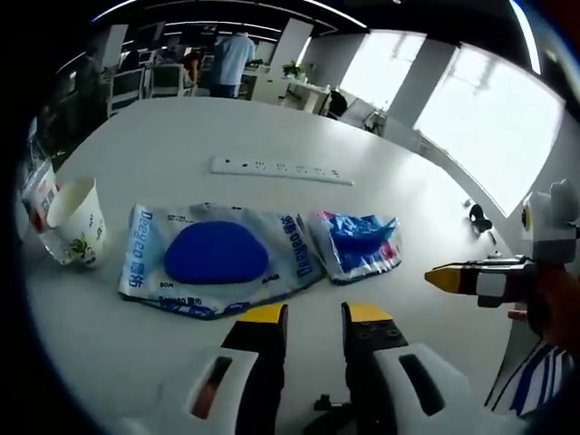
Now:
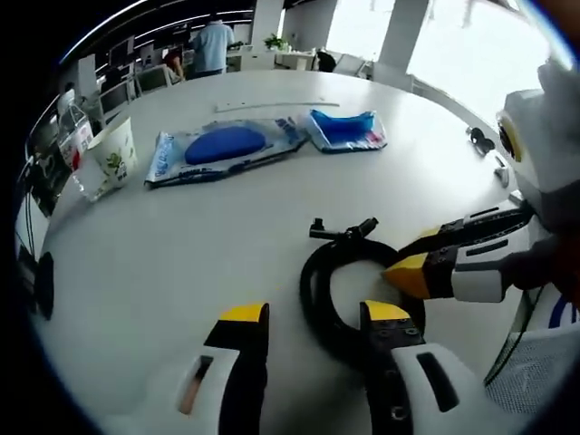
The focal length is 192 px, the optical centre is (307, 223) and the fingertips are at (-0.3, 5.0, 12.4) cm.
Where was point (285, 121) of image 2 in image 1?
[294, 225]
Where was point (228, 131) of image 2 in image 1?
[222, 231]
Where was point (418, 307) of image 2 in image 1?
out of view
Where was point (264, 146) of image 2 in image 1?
[266, 271]
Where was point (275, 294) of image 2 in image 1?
out of view
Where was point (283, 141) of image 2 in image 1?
[290, 268]
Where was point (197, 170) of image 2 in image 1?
[181, 300]
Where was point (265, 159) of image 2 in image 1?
[268, 300]
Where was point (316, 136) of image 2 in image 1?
[329, 258]
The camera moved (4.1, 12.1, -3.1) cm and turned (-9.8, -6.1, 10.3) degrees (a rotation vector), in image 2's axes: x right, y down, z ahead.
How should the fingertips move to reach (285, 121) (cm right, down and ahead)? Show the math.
Same point in image 1: (294, 225)
Lens distortion: too large to triangulate
Depth ≈ 26.8 cm
Right of the camera ≈ -3.4 cm
Down from the camera ≈ -15.8 cm
From the fingertips = (right, down, depth) - fingertips = (-3.4, -15.8, 26.8) - (-0.3, 5.0, 12.4) = (-3.1, -20.8, 14.4) cm
Between the fingers? no
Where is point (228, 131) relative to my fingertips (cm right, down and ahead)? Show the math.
Same point in image 1: (222, 231)
Lens distortion: too large to triangulate
Depth ≈ 23.7 cm
Right of the camera ≈ -11.4 cm
Down from the camera ≈ -13.1 cm
From the fingertips = (right, down, depth) - fingertips = (-11.4, -13.1, 23.7) - (-0.3, 5.0, 12.4) = (-11.1, -18.1, 11.3) cm
Between the fingers? no
